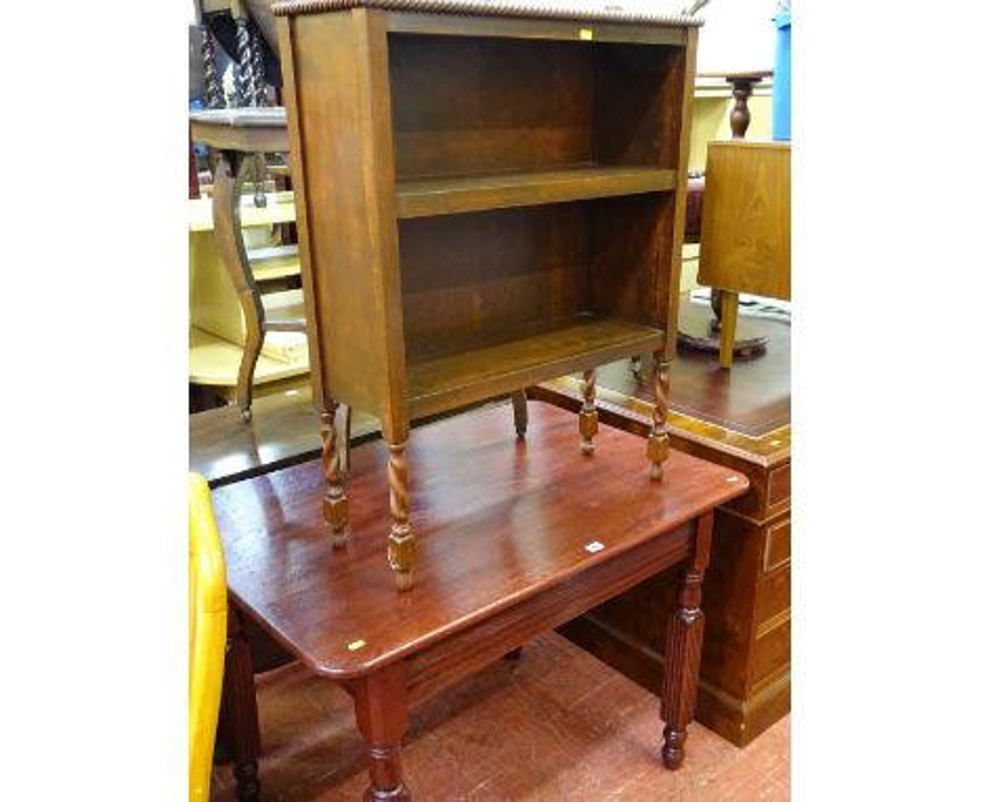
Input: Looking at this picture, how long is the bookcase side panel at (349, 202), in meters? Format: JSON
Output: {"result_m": 0.7}
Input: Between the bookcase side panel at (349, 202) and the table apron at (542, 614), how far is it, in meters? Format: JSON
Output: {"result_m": 0.9}
